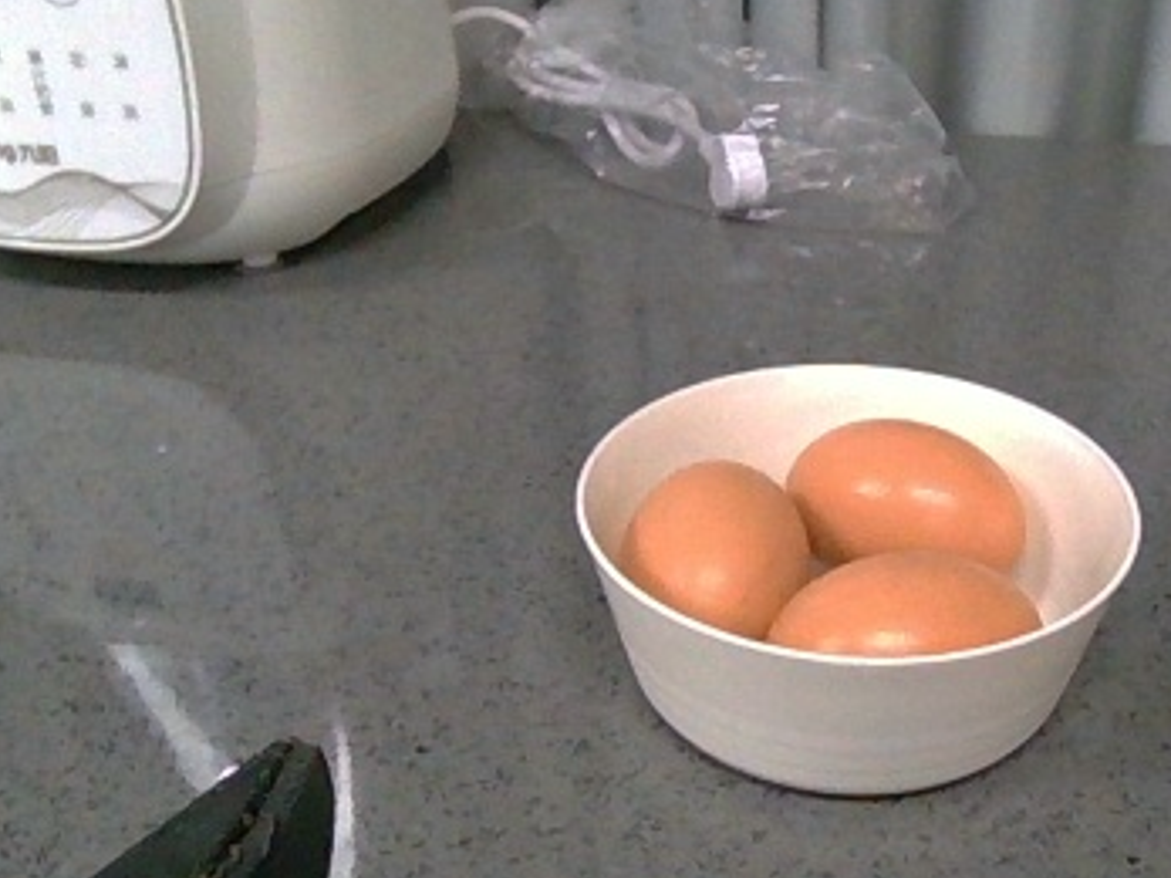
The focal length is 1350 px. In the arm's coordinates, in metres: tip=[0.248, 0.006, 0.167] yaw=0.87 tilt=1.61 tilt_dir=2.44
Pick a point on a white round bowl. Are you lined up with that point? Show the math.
White round bowl: at (845, 707)
Spot straight below the gripper: below the image
Error right in the image ≈ 0.009 m
Error up in the image ≈ 0.123 m
Image right, in the arm's axes = (cos(yaw), sin(yaw)) = (cos(0.87), sin(0.87)) = (0.645, 0.764)
Image up, in the arm's axes = (-sin(yaw), cos(yaw)) = (-0.764, 0.645)
Move = error right × image right + error up × image up = 0.009 × (0.645, 0.764) + 0.123 × (-0.764, 0.645) = (-0.088, 0.086) m
New position = tip + move = (0.248, 0.006) + (-0.088, 0.086) = (0.160, 0.092) m
Distance to move = √((-0.088)² + 0.086²) = 0.123 m
Lined up (within 0.02 m)? 0.123 ≥ 0.02, so no
